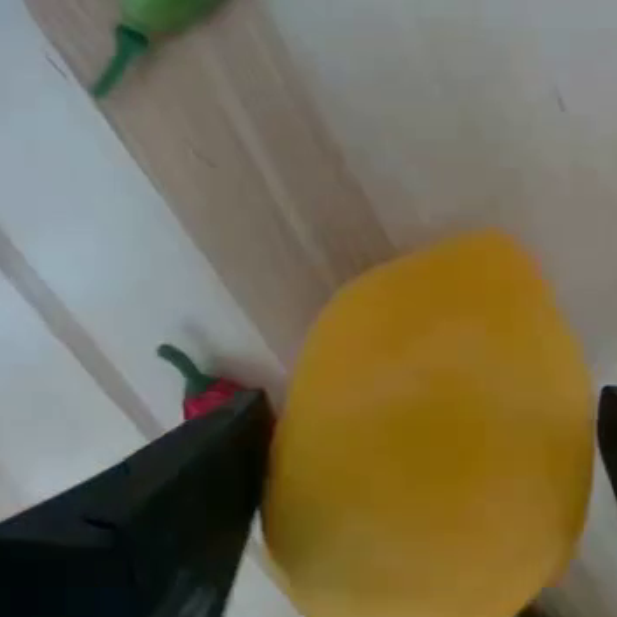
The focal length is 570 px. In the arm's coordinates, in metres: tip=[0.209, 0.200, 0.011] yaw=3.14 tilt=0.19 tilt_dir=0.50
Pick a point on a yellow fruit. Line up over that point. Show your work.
Yellow fruit: pixel (425, 429)
Spot straight below the gripper: (436, 413)
Error right in the image ≈ 0.000 m
Error up in the image ≈ 0.016 m (as if seen from straight overhead; perspective puts the point's pixel below the landing spot)
Image right, in the arm's axes = (cos(yaw), sin(yaw)) = (cos(3.14), sin(3.14)) = (-1.000, 0.002)
Image up, in the arm's axes = (-sin(yaw), cos(yaw)) = (-0.002, -1.000)
Move = error right * image right + error up * image up = 0.000 * (-1.000, 0.002) + 0.016 * (-0.002, -1.000) = (0.000, -0.016) m
Target = tip + move = (0.209, 0.200) + (0.000, -0.016) = (0.209, 0.184) m
Distance to move = sqrt(0.000^2 + (-0.016)^2) = 0.016 m
Already lined up (within 0.02 m)? 0.016 < 0.02, so yes
